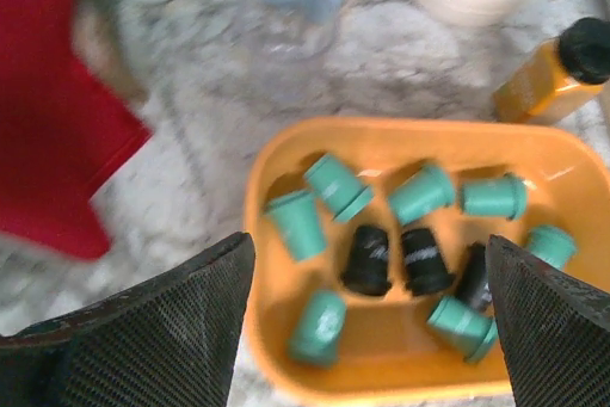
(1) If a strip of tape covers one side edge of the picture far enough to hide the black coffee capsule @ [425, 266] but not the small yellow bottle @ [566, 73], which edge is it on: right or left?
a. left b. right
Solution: a. left
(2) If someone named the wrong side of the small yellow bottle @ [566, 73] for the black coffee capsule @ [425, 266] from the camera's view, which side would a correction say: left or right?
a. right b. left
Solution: b. left
